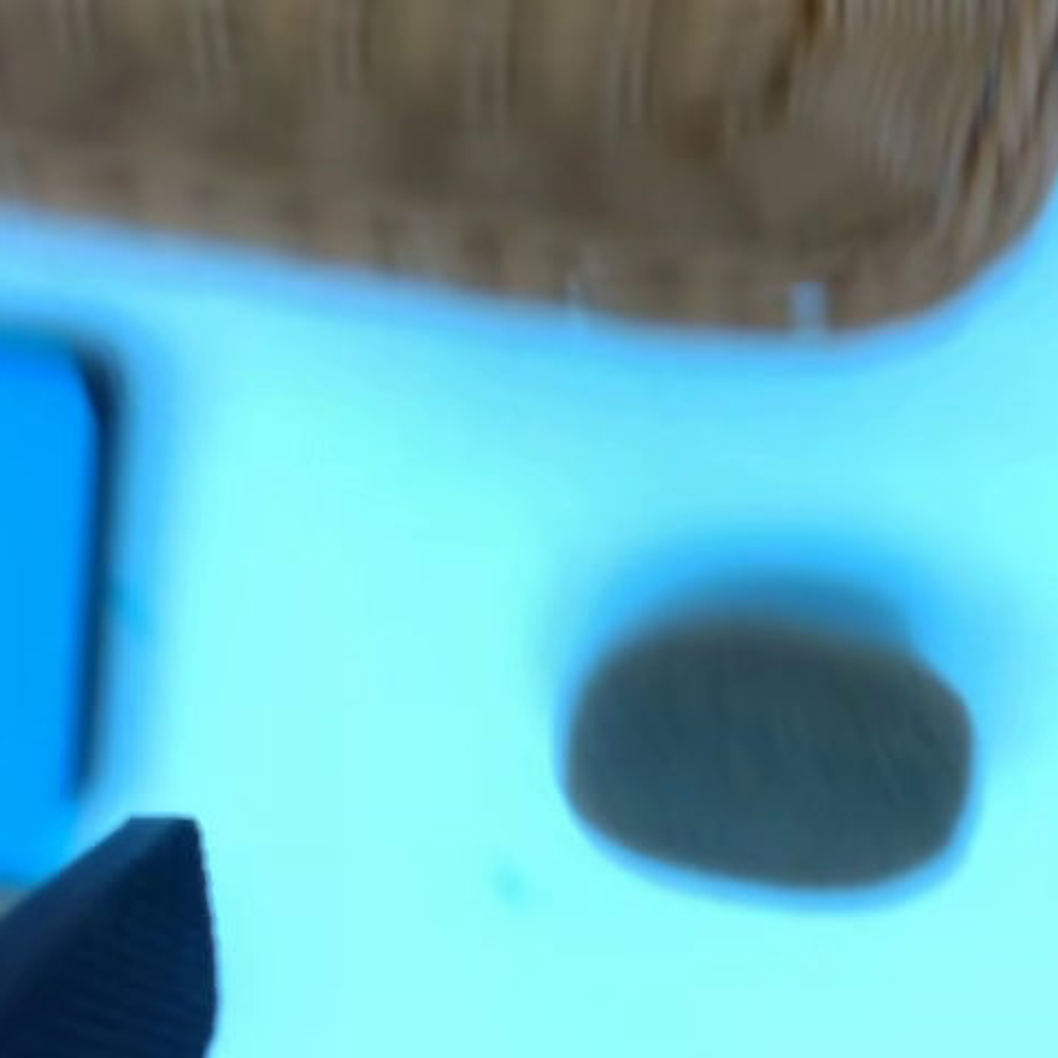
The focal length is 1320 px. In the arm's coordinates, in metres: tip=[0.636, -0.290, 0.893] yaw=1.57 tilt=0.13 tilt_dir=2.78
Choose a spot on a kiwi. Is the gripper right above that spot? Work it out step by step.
Kiwi: pixel (792, 754)
Spot straight below the gripper: (605, 486)
Error right in the image ≈ 0.033 m
Error up in the image ≈ -0.044 m
Image right, in the arm's axes = (cos(yaw), sin(yaw)) = (cos(1.57), sin(1.57)) = (0.001, 1.000)
Image up, in the arm's axes = (-sin(yaw), cos(yaw)) = (-1.000, 0.001)
Move = error right · image right + error up · image up = 0.033 · (0.001, 1.000) + (-0.044) · (-1.000, 0.001) = (0.044, 0.033) m
New position = tip + move = (0.636, -0.290) + (0.044, 0.033) = (0.680, -0.257) m
Length of the move = √(0.044² + 0.033²) = 0.055 m
Lined up (within 0.02 m)? 0.055 ≥ 0.02, so no
